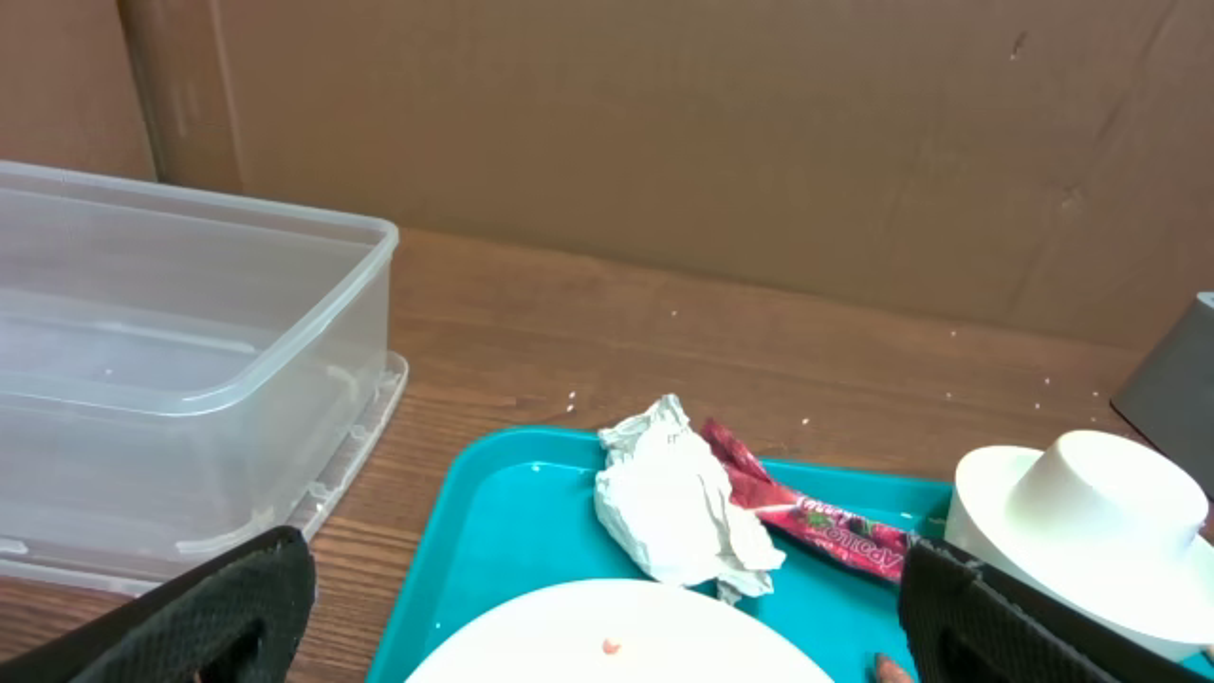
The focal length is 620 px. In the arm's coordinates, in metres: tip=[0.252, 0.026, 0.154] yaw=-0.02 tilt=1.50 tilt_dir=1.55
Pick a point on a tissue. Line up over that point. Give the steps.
Tissue: at (676, 503)
Where the gripper would land: below the picture
Error right in the picture: about 0.052 m
Error up in the picture: about 0.150 m
Picture right, in the arm's axes = (cos(yaw), sin(yaw)) = (cos(-0.02), sin(-0.02)) = (1.000, -0.020)
Picture up, in the arm's axes = (-sin(yaw), cos(yaw)) = (0.020, 1.000)
Move = error right * picture right + error up * picture up = 0.052 * (1.000, -0.020) + 0.150 * (0.020, 1.000) = (0.055, 0.149) m
New position = tip + move = (0.252, 0.026) + (0.055, 0.149) = (0.307, 0.175) m
Distance to move = sqrt(0.055^2 + 0.149^2) = 0.159 m
Lined up before moving (within 0.02 m)? 0.159 >= 0.02, so no
